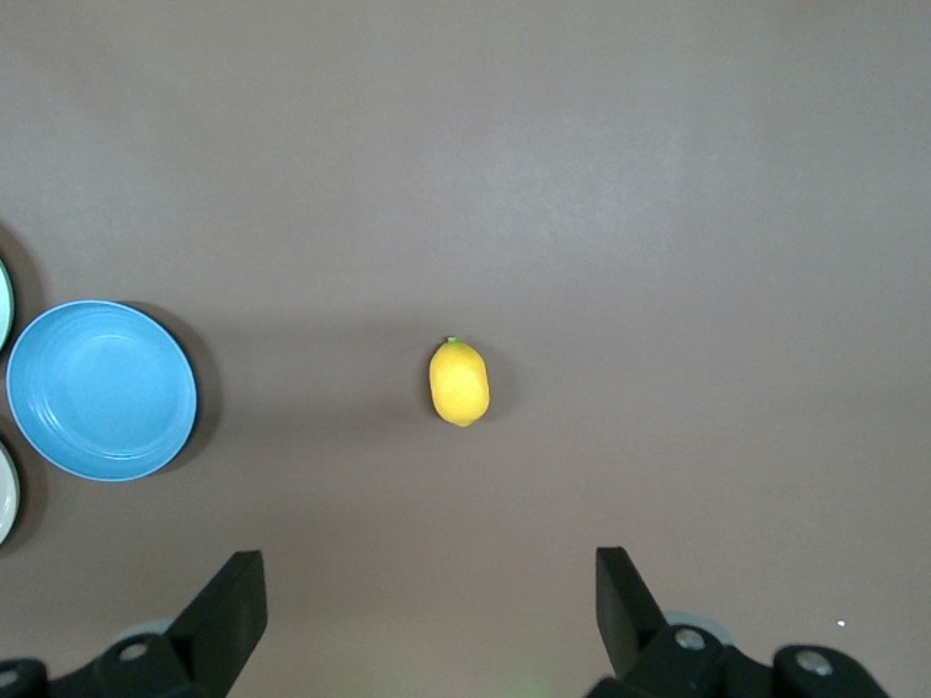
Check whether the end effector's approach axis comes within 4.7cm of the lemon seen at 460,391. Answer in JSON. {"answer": true}
